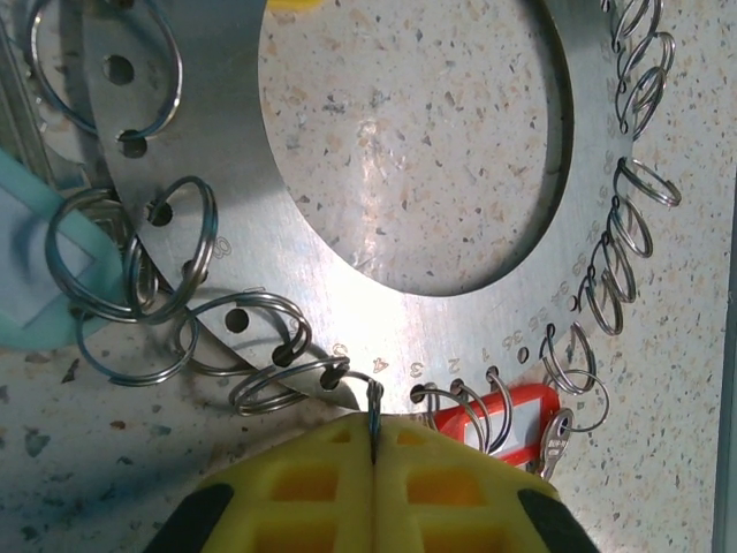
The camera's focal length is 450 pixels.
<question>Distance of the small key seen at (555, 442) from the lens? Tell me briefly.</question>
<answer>Roughly 5.1 in from the viewpoint.</answer>
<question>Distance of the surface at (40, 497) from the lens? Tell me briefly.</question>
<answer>Roughly 2.8 in from the viewpoint.</answer>
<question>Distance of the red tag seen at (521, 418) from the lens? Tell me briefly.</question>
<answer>Roughly 4.9 in from the viewpoint.</answer>
